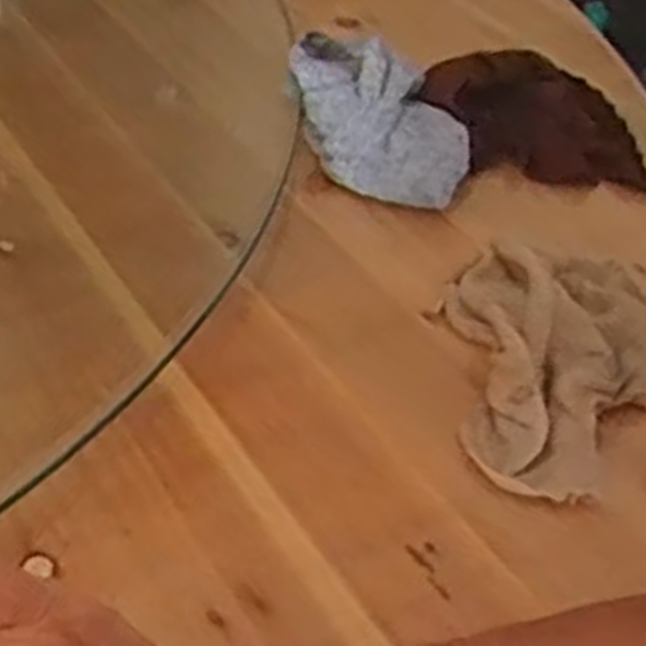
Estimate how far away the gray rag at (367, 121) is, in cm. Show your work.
Edge pixels: (303, 35), (445, 209)
True span: about 13.8 cm
Apparent span = sqrt((445 - 303)^2 + (209 - 35)^2) = 225 px
Focal length: about 1120 px
Depth = focal length * true span / apparent span = 1120 * 13.8 / 225 = 68.7 cm
